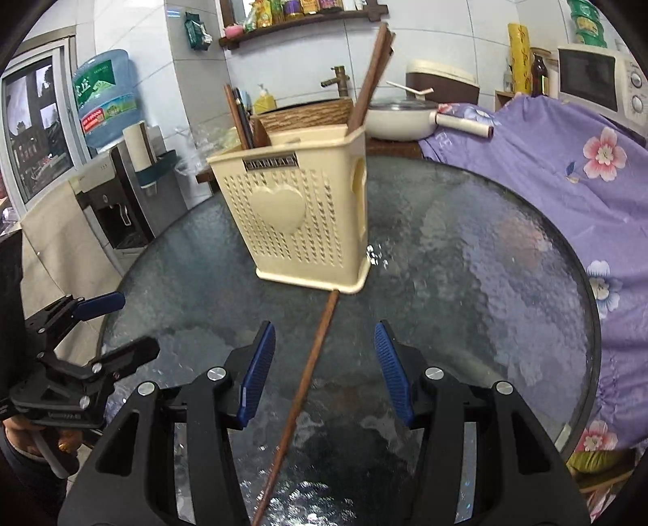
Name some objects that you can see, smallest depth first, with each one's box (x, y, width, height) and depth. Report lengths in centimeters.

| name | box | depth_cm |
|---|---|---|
| beige plastic utensil holder | [208, 125, 162, 169] | 20.4 |
| white frying pan | [365, 83, 128, 59] | 61.4 |
| brown wicker basket | [255, 98, 99, 35] | 70.6 |
| brass faucet | [321, 66, 29, 32] | 83.5 |
| yellow soap bottle | [253, 84, 24, 31] | 95.7 |

